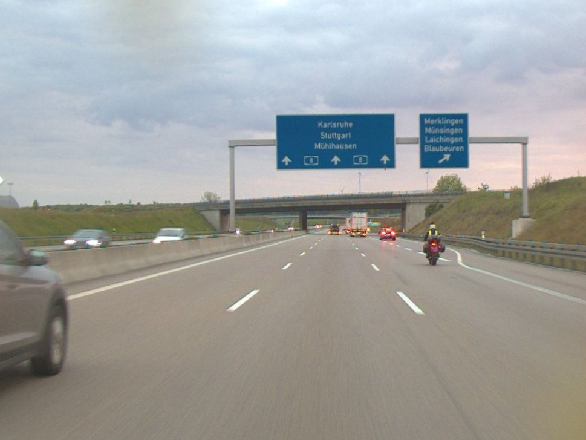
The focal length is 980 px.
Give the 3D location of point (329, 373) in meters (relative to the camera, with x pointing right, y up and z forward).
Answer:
(0.39, -1.53, 10.22)

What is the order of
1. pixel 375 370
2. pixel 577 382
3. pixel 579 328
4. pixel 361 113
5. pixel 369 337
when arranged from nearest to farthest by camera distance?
pixel 577 382 → pixel 375 370 → pixel 369 337 → pixel 579 328 → pixel 361 113

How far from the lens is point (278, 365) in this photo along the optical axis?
36.0 ft

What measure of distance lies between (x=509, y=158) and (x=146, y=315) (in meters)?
60.0

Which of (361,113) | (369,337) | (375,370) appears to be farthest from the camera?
(361,113)

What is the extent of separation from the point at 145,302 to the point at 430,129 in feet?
188

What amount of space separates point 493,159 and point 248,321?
60.4 metres

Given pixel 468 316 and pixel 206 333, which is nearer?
pixel 206 333

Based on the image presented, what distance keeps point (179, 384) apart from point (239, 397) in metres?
0.96

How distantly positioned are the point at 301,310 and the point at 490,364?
7425mm

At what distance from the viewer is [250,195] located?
74.8 meters

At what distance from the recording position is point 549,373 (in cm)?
1030

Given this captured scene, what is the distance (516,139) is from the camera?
7424cm

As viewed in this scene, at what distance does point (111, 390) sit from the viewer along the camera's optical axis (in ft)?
30.8

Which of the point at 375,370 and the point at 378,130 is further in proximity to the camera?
the point at 378,130

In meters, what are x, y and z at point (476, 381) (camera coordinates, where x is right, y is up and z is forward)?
(1.84, -1.54, 9.69)

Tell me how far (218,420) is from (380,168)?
221 ft

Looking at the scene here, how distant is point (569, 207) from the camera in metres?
63.1

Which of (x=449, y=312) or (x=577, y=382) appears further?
(x=449, y=312)

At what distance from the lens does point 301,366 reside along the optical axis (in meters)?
10.8

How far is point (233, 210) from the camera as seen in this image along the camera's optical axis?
75099 mm

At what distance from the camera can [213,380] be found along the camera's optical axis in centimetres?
972

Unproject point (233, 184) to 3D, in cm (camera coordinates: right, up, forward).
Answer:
(-451, 257, 7518)
